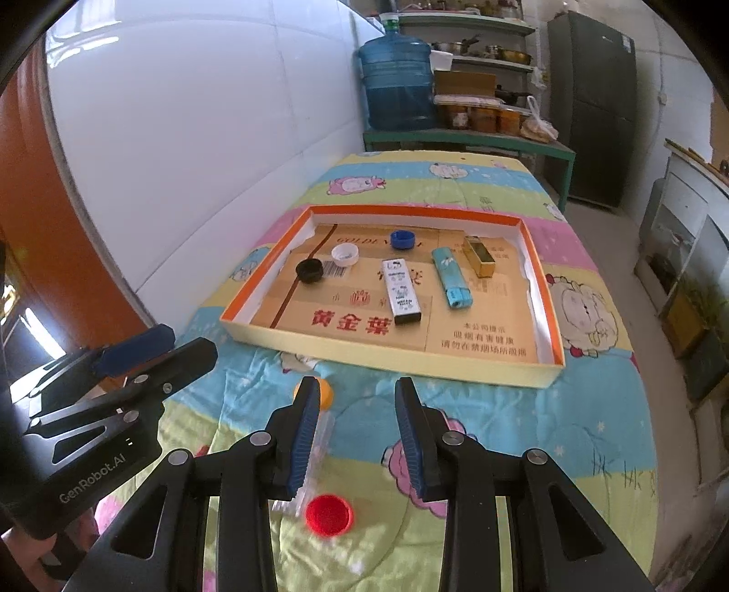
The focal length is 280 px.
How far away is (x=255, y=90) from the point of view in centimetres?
33.3

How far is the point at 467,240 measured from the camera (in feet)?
1.000

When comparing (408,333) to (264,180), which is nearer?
(408,333)

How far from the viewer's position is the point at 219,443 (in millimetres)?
191

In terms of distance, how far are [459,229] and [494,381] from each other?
0.224 m

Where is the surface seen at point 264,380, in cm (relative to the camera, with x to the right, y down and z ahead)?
(-8.3, 6.0, 23.0)

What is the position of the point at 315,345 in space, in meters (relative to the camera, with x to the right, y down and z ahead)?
(-0.035, 0.027, 0.222)

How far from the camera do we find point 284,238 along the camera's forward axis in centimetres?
33.4

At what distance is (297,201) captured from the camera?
1.633 ft

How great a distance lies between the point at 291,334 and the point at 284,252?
15.8cm

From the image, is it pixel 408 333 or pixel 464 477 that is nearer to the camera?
pixel 464 477

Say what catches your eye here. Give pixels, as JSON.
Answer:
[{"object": "clear lighter", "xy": [315, 460]}]

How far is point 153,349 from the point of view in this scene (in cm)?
14.4

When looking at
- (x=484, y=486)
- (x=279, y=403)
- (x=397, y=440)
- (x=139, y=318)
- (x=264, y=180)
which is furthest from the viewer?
(x=264, y=180)

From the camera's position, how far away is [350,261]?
0.307 meters

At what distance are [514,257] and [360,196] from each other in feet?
0.958

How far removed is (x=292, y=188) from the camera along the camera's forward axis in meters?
0.503

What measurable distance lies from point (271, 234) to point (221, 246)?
9.0 cm
